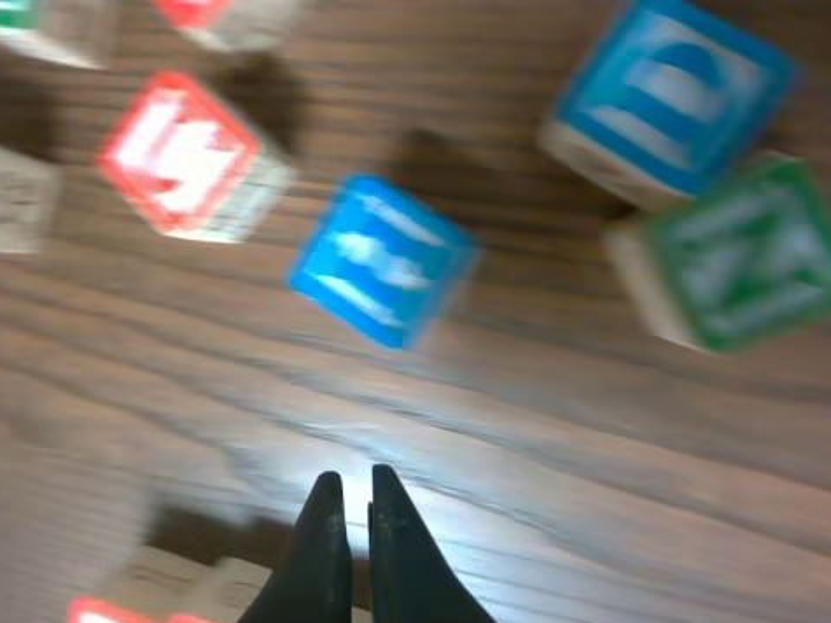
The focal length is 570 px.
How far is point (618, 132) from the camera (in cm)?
11.2
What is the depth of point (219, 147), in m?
0.13
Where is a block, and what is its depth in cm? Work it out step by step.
Pixel: (674, 95)
Edges: (592, 54), (741, 153)
Size in the image = √((741 - 592)² + (153 - 54)²) = 179 px
Physical size ≈ 3.4 cm
Distance from the camera = focal length · physical size / size in the image = 570 · 3.4 / 179 = 10.8 cm
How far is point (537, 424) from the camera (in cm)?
14.9
